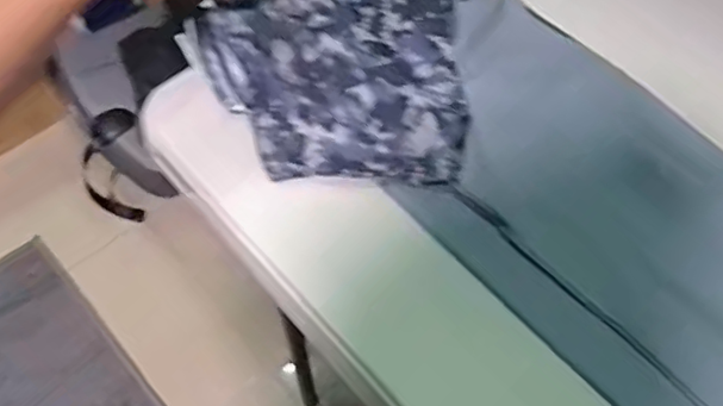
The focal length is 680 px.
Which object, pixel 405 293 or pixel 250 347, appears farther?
pixel 250 347

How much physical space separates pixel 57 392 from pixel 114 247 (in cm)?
28.3

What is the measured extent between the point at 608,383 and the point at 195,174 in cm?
33.9

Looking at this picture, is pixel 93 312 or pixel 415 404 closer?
pixel 415 404

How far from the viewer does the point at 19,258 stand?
1.29 metres

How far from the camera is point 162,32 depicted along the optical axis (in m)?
1.34

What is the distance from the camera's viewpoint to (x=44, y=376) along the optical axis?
1186mm

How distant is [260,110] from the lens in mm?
515

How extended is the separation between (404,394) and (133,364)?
30.04 inches

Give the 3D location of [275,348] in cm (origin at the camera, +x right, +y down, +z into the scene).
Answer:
(-15.1, 25.1, 120.2)

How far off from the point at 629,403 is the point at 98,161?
112.0cm

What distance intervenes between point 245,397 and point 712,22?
89.8 cm

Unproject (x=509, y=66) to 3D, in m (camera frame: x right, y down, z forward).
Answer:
(0.115, -0.107, 0.530)

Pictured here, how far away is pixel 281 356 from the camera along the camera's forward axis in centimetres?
119.5

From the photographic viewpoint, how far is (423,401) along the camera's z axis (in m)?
0.57

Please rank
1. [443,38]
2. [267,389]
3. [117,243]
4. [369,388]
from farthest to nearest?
[117,243], [267,389], [369,388], [443,38]

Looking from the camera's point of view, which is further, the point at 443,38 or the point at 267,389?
the point at 267,389

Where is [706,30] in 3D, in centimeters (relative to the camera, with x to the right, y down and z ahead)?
(35.0, -17.6, 69.3)

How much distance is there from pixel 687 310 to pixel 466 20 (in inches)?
10.52

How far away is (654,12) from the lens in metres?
0.71

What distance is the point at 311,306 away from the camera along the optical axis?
0.57 m

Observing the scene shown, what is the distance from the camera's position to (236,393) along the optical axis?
118.2 cm

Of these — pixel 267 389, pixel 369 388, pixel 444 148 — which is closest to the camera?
pixel 444 148
